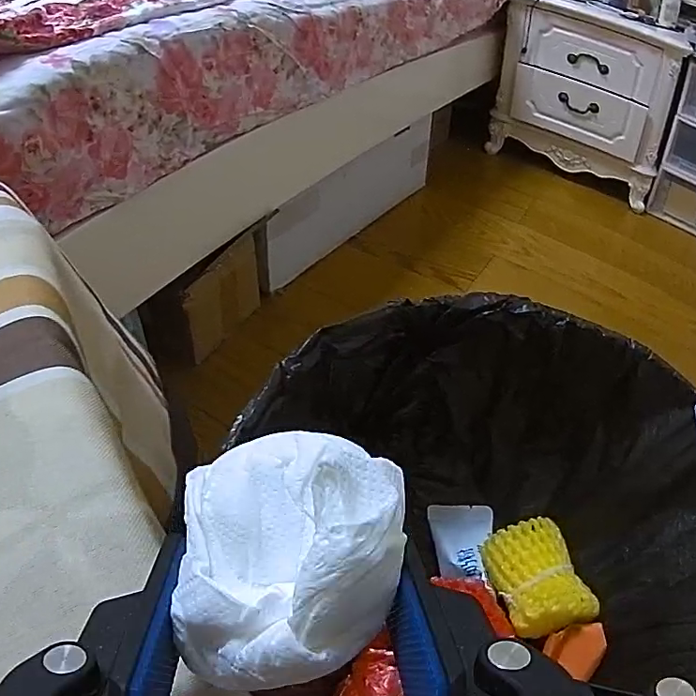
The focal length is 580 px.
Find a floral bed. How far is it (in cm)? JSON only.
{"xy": [135, 29], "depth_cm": 57.9}
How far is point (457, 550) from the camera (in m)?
0.325
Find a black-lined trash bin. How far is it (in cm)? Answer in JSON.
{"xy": [510, 376], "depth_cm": 30.9}
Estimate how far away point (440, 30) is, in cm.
106.4
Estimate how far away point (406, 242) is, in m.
1.303
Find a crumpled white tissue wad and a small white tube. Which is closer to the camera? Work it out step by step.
Crumpled white tissue wad: at (291, 553), depth ≈ 9.4 cm
Small white tube: at (459, 532), depth ≈ 33.4 cm
Comparison: 9.4 < 33.4
Closer to the camera: crumpled white tissue wad
